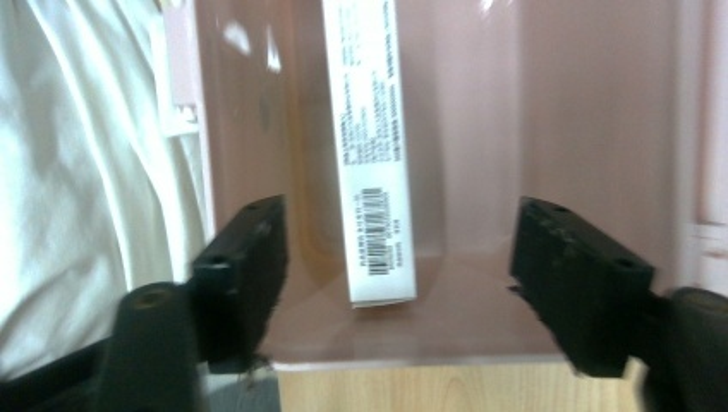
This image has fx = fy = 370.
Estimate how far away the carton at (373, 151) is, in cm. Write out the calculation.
Real size ≈ 2.9 cm
Endpoints: (337, 154), (405, 149)
Apparent size = √((405 - 337)² + (154 - 149)²) = 68 px
Distance from the camera = focal length × real size / apparent size = 370 × 2.9 / 68 = 15.8 cm
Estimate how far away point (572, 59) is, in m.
0.219
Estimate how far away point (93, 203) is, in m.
0.246
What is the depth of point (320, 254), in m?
0.245
